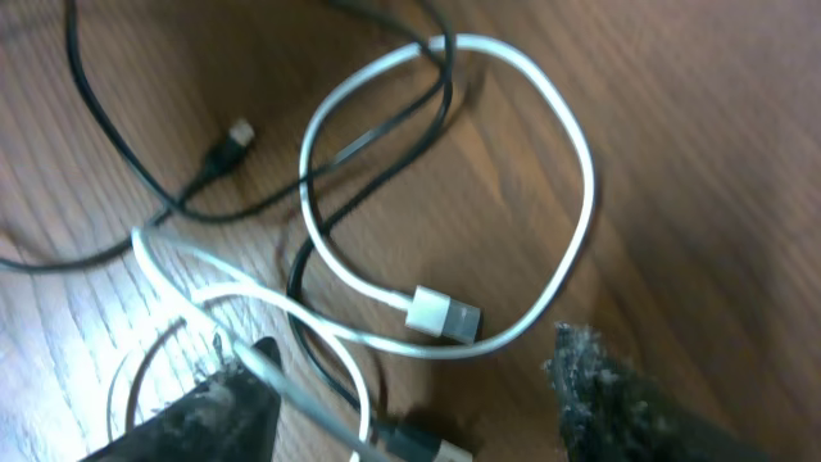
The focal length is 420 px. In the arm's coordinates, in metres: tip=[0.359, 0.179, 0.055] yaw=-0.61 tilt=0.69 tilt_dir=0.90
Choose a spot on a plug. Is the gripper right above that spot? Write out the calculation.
Plug: pixel (440, 316)
Where the gripper would land: (397, 365)
Offset right in the picture ≈ 0.015 m
Offset up in the picture ≈ 0.018 m
Picture right, in the arm's axes = (cos(yaw), sin(yaw)) = (cos(-0.61), sin(-0.61)) = (0.820, -0.573)
Picture up, in the arm's axes = (-sin(yaw), cos(yaw)) = (0.573, 0.820)
Move = offset right × picture right + offset up × picture up = 0.015 × (0.820, -0.573) + 0.018 × (0.573, 0.820) = (0.023, 0.006) m
Target = tip + move = (0.359, 0.179) + (0.023, 0.006) = (0.382, 0.185) m
Distance to move = √(0.023² + 0.006²) = 0.024 m
Lined up (within 0.02 m)? 0.024 ≥ 0.02, so no
